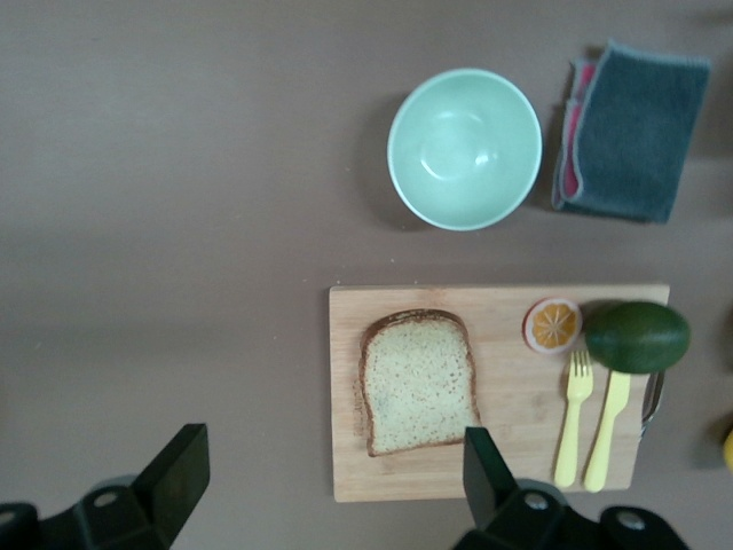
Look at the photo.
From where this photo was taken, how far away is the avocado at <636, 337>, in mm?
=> 373
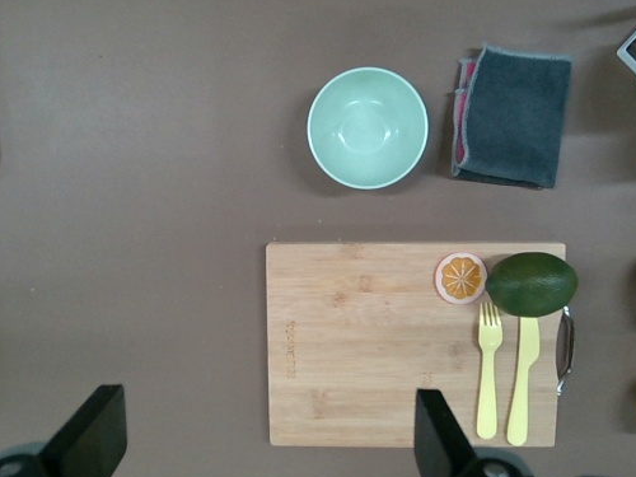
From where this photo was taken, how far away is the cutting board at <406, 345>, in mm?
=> 559
